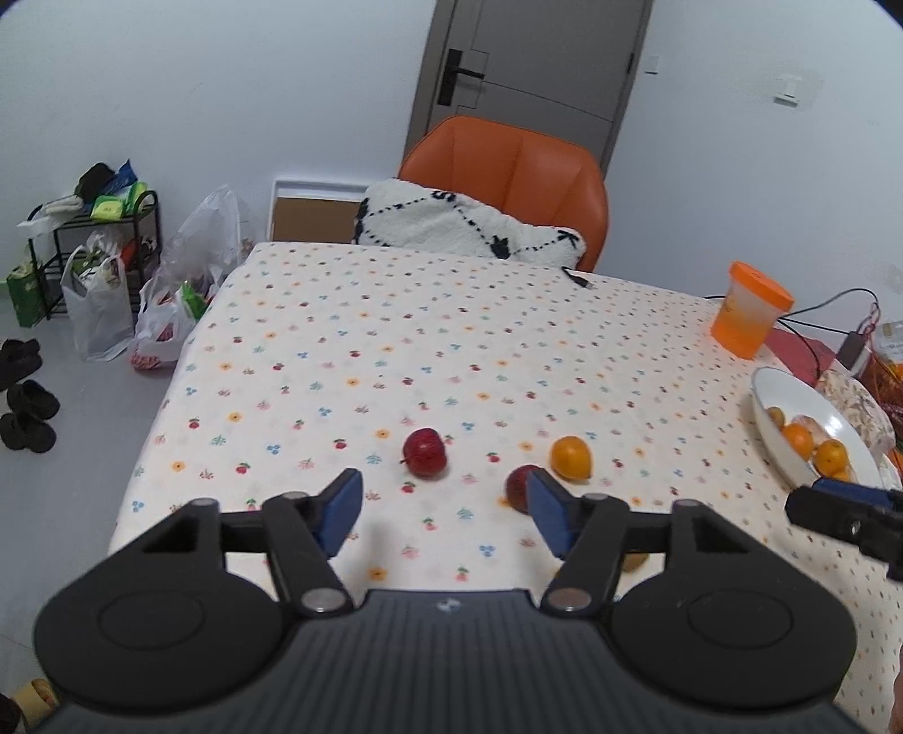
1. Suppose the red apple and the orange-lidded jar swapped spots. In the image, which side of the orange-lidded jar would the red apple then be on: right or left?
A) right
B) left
A)
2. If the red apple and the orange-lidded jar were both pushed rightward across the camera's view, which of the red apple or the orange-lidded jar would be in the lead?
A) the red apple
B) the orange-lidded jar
B)
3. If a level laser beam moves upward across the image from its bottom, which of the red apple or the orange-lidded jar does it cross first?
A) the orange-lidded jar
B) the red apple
B)
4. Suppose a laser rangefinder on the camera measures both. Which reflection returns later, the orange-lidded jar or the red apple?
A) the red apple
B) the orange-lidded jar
B)
